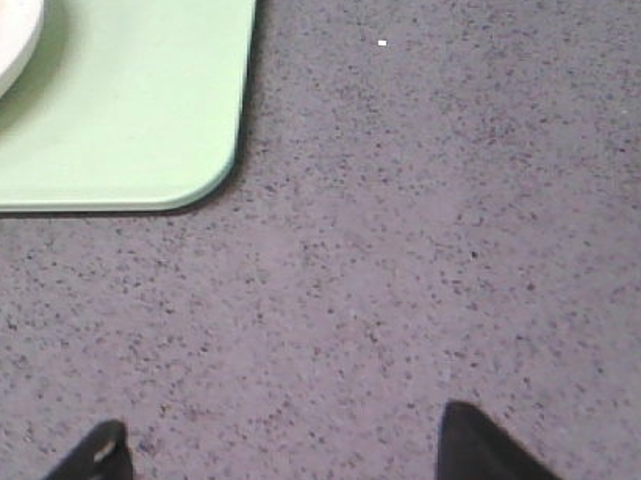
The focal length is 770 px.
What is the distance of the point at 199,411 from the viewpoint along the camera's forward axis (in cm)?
30.1

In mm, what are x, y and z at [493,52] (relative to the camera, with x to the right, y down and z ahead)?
(89, -97, 408)

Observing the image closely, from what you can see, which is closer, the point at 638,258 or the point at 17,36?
the point at 638,258

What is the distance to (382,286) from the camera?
32.8 cm

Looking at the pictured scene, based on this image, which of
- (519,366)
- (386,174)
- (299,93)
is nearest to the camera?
(519,366)

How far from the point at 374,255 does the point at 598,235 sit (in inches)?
3.71

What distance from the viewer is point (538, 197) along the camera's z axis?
0.350 m

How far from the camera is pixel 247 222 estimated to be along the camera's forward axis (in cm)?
35.5

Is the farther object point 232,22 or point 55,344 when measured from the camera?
point 232,22

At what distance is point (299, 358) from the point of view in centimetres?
31.1

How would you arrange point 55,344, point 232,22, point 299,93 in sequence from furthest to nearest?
1. point 232,22
2. point 299,93
3. point 55,344

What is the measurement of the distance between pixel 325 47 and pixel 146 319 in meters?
0.184

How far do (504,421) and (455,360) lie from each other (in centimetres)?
3.0

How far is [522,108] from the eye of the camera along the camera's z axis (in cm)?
38.3

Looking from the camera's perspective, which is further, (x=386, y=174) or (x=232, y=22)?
(x=232, y=22)

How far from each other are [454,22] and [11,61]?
23.5 cm

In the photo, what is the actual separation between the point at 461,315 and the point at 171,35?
0.234m

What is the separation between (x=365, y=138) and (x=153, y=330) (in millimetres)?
140

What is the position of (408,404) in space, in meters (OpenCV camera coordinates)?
(0.034, 0.063, 0.296)

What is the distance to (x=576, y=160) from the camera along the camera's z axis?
361mm

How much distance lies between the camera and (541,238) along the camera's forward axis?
337 mm

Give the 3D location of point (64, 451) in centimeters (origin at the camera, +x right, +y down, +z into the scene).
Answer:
(-10.0, 8.2, 29.5)

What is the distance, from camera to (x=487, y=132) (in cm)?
37.5
